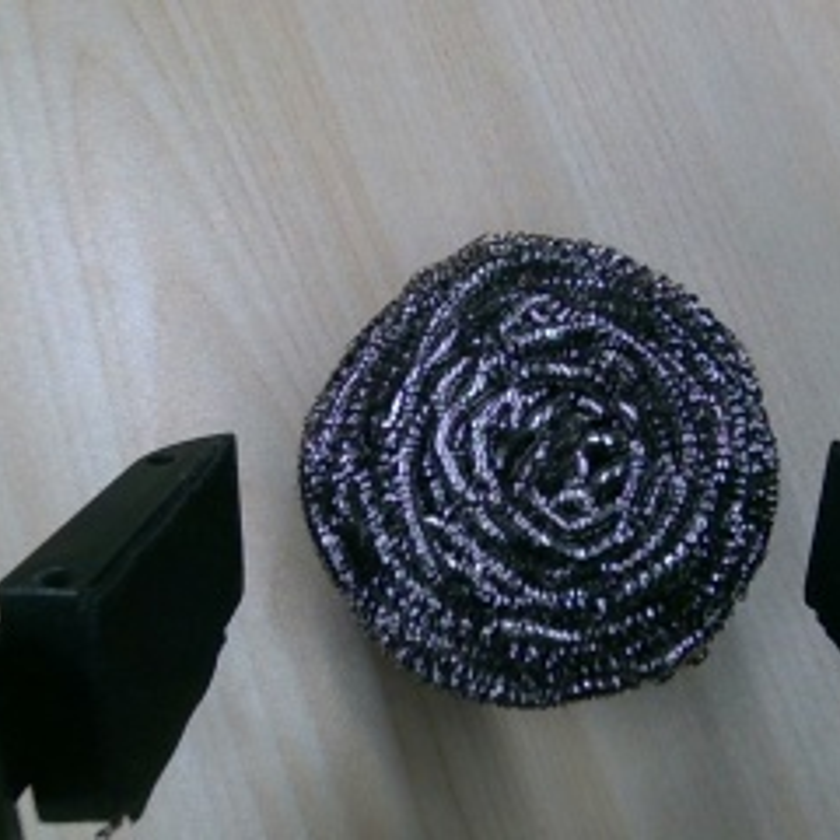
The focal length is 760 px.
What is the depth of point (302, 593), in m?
0.124
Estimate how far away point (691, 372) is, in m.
0.092
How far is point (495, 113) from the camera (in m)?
0.131
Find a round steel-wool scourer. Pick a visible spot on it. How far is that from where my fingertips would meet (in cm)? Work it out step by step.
Where the fingertips would meet: at (510, 463), depth ≈ 11.2 cm
Round steel-wool scourer: at (540, 446), depth ≈ 8.8 cm
Forward = object depth - fingertip depth = 8.8 - 11.2 = -2.4 cm
Right of the fingertips ≈ 0.2 cm
Down from the fingertips ≈ -0.3 cm
Distance = √(forward² + right² + down²) = √((-2.4)² + 0.2² + (-0.3)²) = 2.4 cm
